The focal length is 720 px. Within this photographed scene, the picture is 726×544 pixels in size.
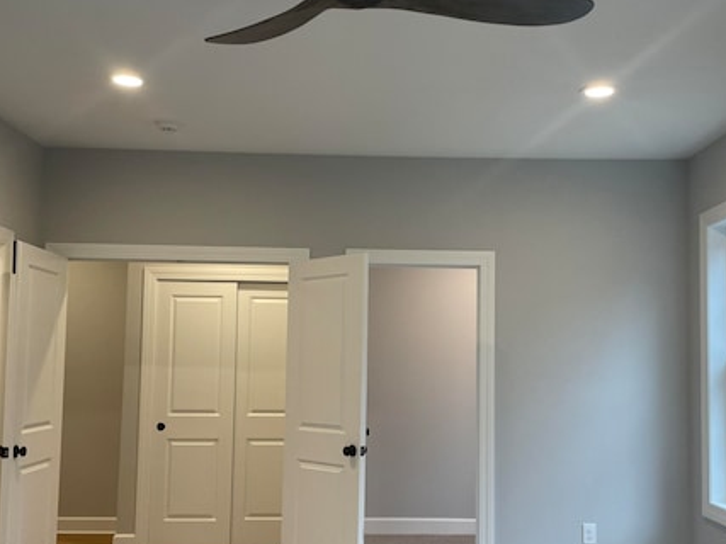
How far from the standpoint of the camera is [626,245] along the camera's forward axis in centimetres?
437

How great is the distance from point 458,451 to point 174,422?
2.30 m

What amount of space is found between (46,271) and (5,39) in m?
1.51

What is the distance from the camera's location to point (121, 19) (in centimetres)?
282

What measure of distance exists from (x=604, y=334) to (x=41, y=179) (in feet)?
11.6

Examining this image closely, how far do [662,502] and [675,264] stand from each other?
1.44 meters

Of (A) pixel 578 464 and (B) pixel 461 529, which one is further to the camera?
(B) pixel 461 529

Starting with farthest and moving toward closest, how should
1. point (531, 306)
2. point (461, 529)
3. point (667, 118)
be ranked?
point (461, 529), point (531, 306), point (667, 118)

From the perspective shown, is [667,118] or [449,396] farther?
[449,396]

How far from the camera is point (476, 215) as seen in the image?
14.6ft

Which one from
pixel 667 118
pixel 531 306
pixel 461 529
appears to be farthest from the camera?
pixel 461 529

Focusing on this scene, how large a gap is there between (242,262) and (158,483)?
79.1 inches

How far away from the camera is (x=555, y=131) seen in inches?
155

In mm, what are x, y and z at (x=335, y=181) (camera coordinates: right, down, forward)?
(-165, -559, 4491)

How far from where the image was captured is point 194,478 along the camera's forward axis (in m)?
5.34

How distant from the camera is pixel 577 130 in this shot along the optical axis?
3.91 m

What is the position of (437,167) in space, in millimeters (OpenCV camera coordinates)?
(468, -646, 4487)

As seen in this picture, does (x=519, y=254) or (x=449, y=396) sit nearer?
(x=519, y=254)

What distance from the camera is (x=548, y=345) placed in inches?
170

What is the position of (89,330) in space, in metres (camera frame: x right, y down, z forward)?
(-2.25, 0.49, 5.99)

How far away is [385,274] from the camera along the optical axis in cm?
608

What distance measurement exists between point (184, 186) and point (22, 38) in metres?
1.57

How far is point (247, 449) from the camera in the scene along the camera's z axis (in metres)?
5.40
